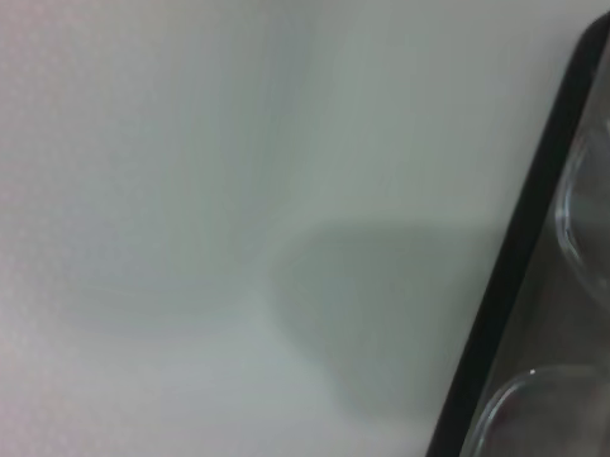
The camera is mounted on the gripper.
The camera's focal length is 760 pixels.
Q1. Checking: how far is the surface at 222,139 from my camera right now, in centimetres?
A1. It's roughly 18.7 centimetres from the lens.

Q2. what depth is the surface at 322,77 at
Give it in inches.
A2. That's 7.7 inches.

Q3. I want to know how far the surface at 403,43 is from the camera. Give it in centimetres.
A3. Estimated at 20.3 centimetres.

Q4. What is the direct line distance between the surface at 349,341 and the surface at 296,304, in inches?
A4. Best guess: 0.7 inches.

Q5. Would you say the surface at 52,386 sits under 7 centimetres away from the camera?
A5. no

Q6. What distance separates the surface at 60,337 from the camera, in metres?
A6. The surface at 60,337 sits about 0.173 metres away.

